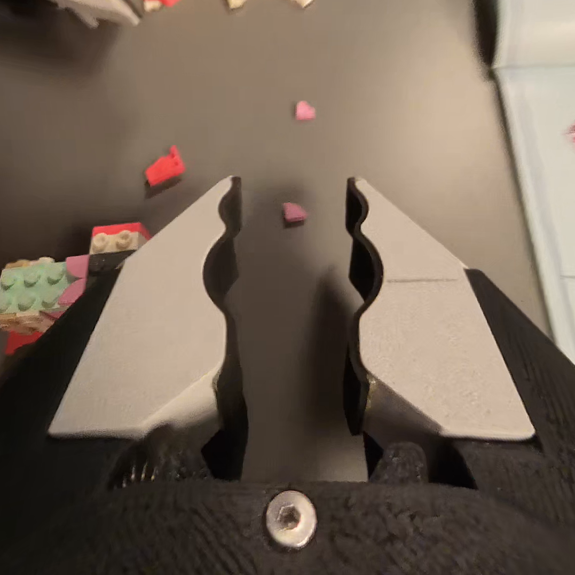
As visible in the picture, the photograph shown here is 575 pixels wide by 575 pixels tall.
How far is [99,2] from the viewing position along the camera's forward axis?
117 mm

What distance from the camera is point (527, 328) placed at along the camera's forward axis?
8.1 centimetres

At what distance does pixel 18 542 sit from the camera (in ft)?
0.19

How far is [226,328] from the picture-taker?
8.3 centimetres

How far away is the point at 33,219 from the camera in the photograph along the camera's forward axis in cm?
19.2

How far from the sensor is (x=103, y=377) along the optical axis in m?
0.07

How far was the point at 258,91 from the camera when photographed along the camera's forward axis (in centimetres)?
19.8

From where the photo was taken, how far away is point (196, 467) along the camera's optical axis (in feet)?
0.21

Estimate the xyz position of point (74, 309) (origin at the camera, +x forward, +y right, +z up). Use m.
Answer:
(0.087, -0.042, -0.003)

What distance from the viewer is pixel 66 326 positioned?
0.275ft
